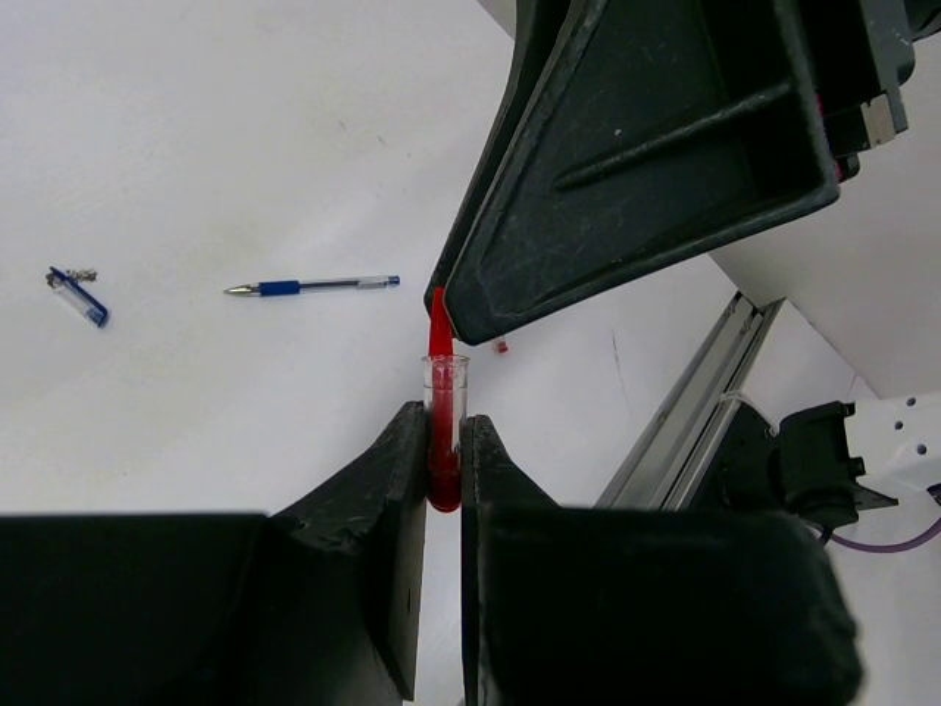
Prompt: Does the blue pen at 312,286 appear on the left or right relative to the tool tip?
Response: left

Prompt: Distance from the jaw tips to the blue pen at 312,286 along the approach axis?
Response: 24.5 cm

